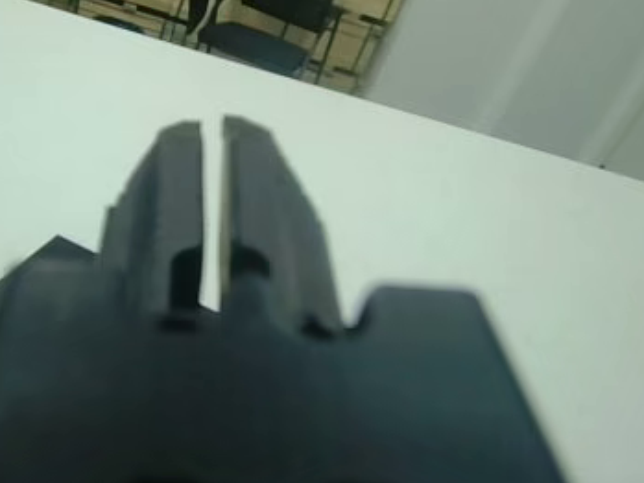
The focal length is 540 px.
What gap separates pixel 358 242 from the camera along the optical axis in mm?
367

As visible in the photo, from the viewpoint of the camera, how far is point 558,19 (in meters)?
2.643

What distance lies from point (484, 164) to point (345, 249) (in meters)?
0.334

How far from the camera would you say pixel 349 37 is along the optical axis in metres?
2.757

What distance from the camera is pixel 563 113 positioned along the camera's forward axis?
2.885m

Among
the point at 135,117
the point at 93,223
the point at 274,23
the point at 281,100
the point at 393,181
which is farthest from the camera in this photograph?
the point at 274,23

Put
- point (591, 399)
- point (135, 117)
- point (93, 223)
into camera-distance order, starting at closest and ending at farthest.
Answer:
point (93, 223) → point (591, 399) → point (135, 117)

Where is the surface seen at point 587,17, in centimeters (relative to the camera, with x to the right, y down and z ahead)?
(118.9, -102.4, 265.3)

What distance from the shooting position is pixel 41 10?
1.714 feet

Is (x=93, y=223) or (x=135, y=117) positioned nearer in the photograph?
(x=93, y=223)

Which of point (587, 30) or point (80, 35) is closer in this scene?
point (80, 35)

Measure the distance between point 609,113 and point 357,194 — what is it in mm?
2882

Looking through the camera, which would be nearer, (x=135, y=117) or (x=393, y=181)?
(x=135, y=117)

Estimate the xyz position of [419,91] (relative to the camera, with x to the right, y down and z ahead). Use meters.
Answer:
(0.477, -0.742, 2.763)

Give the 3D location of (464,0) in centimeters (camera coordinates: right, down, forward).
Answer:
(64.6, -110.3, 256.1)

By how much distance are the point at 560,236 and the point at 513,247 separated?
0.085m

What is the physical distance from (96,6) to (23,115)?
2.346 metres

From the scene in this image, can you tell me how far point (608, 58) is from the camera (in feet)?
9.069

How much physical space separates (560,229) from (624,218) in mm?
155

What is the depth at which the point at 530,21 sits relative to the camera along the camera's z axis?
8.646ft

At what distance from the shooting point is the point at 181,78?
1.651ft

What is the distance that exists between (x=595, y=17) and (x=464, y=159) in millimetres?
2486

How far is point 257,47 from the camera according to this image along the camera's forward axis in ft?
7.476
